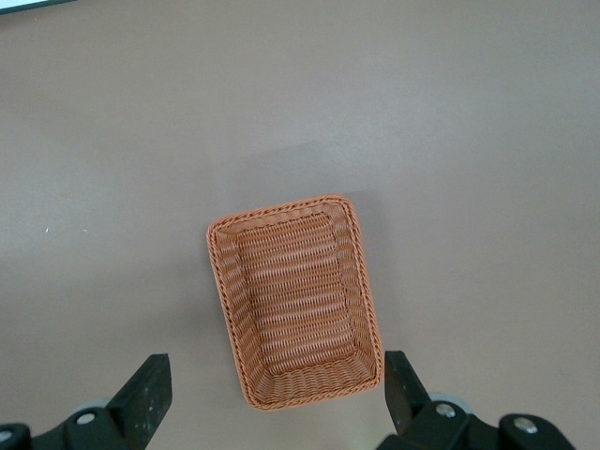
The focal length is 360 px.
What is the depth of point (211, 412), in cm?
68.2
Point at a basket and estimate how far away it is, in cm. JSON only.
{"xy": [288, 260], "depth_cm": 65.0}
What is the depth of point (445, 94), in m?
0.620
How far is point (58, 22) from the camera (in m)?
0.608
